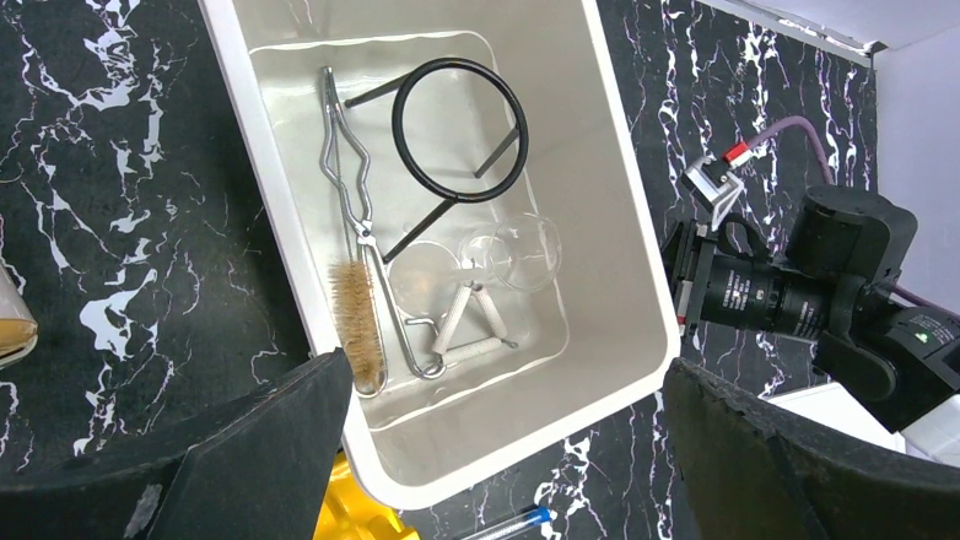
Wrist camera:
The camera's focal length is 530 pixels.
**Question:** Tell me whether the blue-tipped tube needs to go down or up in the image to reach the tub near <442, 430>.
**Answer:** up

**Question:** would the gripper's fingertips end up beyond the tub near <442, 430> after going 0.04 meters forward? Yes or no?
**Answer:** no

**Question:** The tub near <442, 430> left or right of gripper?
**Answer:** left

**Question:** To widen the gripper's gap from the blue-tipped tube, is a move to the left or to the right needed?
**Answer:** left

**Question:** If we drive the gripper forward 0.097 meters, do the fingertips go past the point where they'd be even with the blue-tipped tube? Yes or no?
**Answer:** yes

